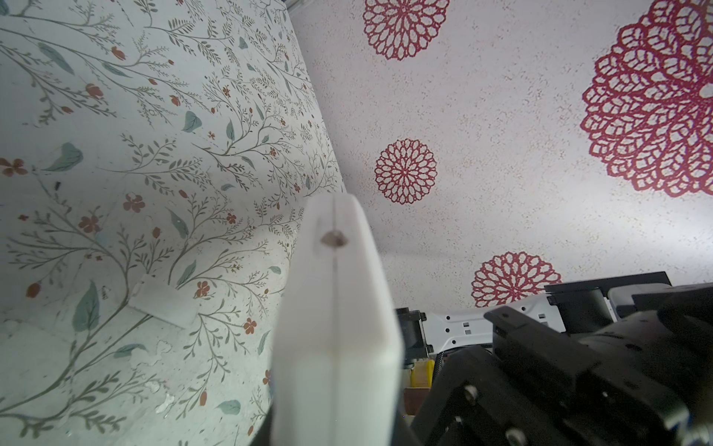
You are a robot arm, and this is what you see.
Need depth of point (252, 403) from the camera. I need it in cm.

Its depth is about 27.1 centimeters.

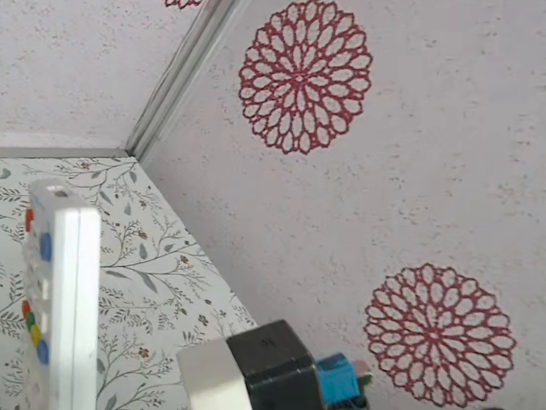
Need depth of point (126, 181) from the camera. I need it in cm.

Its depth is about 79.9 centimeters.

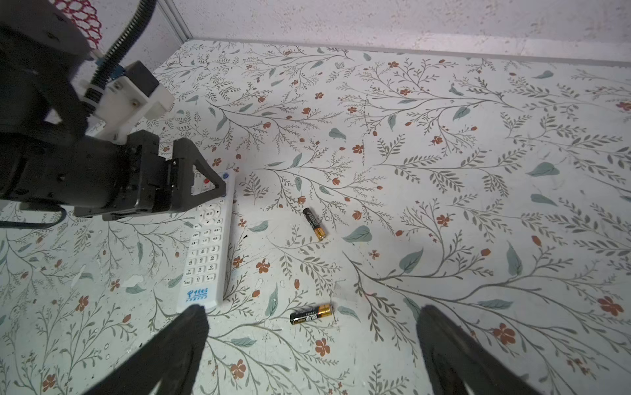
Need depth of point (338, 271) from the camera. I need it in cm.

Its depth is about 24.8 centimeters.

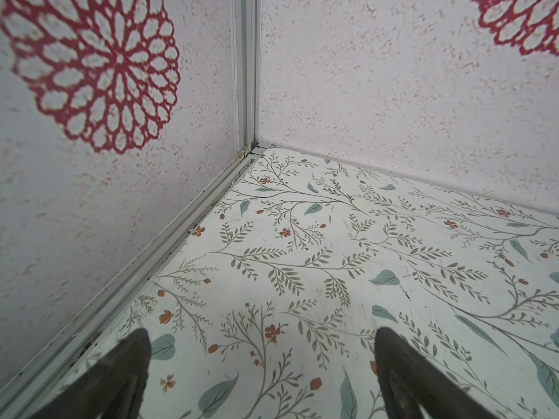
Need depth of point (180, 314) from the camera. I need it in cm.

Its depth is about 21.1 centimeters.

